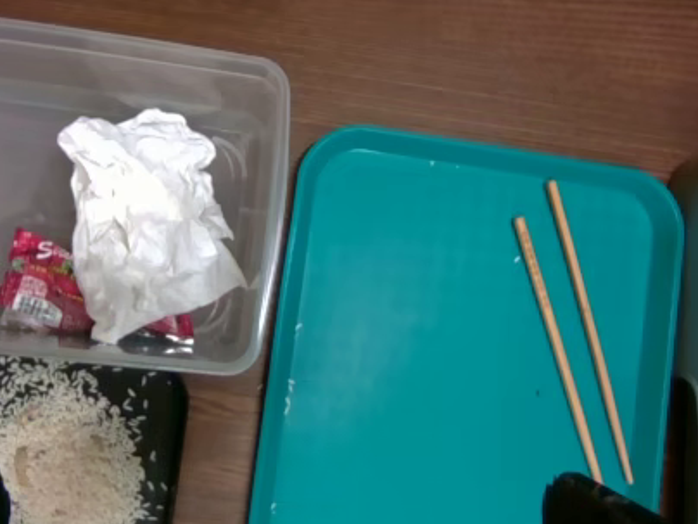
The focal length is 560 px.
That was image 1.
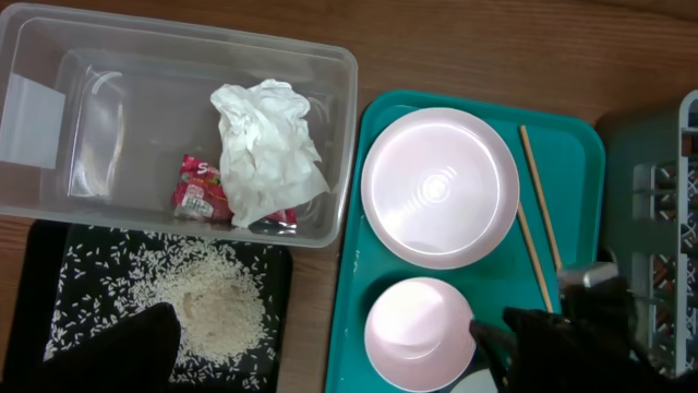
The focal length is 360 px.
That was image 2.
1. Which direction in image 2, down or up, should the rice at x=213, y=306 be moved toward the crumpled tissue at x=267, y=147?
up
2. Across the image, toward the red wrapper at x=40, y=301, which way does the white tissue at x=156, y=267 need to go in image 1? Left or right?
left
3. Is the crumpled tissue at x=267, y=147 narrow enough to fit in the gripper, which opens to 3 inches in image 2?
no
